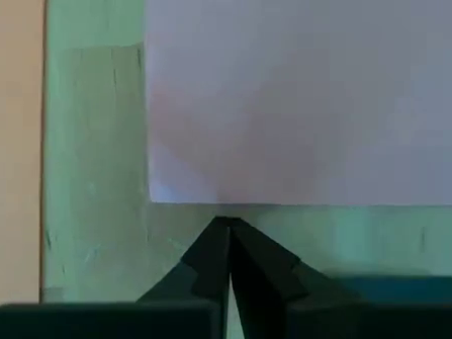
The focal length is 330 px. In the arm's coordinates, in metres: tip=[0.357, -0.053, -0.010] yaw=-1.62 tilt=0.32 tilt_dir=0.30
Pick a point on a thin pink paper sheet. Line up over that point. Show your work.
Thin pink paper sheet: pixel (329, 101)
Going straight down, the gripper lands at: (231, 239)
Gap right in the picture: about 0.031 m
Gap up in the picture: about 0.045 m
Picture right, in the arm's axes = (cos(yaw), sin(yaw)) = (cos(-1.62), sin(-1.62)) = (-0.049, -0.999)
Picture up, in the arm's axes = (-sin(yaw), cos(yaw)) = (0.999, -0.049)
Move = gap right * picture right + gap up * picture up = 0.031 * (-0.049, -0.999) + 0.045 * (0.999, -0.049) = (0.043, -0.033) m
Target = tip + move = (0.357, -0.053) + (0.043, -0.033) = (0.400, -0.086) m
Distance to move = sqrt(0.043^2 + (-0.033)^2) = 0.054 m
Lined up before moving (within 0.02 m)? 0.054 >= 0.02, so no
